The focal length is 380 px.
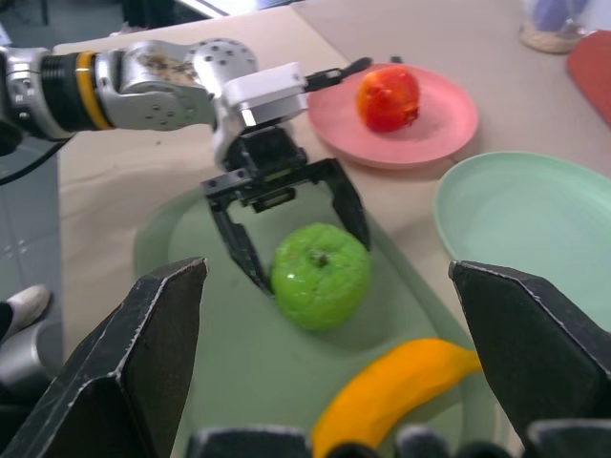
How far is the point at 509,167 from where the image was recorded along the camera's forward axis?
378 millimetres

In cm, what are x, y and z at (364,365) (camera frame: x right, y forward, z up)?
(4.2, 25.9, -9.4)

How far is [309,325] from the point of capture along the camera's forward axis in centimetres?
25.5

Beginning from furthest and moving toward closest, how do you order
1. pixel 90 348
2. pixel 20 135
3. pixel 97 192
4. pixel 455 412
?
pixel 97 192 > pixel 20 135 > pixel 455 412 > pixel 90 348

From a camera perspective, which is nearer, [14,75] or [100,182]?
[14,75]

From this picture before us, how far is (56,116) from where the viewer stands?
28.0cm

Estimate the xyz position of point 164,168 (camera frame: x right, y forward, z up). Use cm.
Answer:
(-14.4, 39.4, 6.4)

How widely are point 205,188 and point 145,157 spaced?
18.6 centimetres

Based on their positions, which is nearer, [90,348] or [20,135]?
[90,348]

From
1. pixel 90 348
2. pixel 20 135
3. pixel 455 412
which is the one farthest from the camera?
pixel 20 135

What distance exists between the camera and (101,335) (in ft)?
0.21

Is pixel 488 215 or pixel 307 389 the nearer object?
pixel 307 389

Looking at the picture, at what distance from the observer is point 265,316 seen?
283 millimetres

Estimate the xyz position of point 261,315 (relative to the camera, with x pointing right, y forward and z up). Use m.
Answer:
(-0.031, 0.283, -0.064)

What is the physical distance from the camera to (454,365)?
0.23 meters

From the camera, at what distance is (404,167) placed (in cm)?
37.9

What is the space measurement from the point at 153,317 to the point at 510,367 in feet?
0.23

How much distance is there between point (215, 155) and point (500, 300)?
245 mm

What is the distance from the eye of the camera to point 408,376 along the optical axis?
22.6 centimetres

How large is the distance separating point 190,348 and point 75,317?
25.7 cm

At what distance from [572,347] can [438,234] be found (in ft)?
0.89

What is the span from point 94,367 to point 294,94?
0.21m

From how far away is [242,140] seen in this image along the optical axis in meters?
0.25
